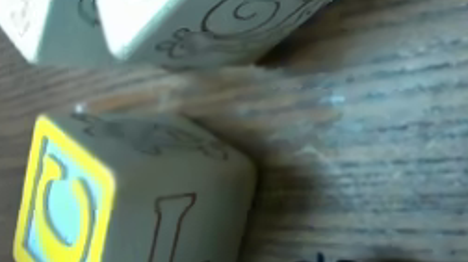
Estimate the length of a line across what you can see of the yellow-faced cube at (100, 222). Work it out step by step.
Actual span ≈ 3.9 cm
Endpoints: (21, 209), (237, 247)
Apparent span = √((237 - 21)² + (247 - 209)²) = 219 px
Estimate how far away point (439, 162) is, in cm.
8.9
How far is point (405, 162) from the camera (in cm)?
9.3
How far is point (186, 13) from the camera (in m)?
0.088
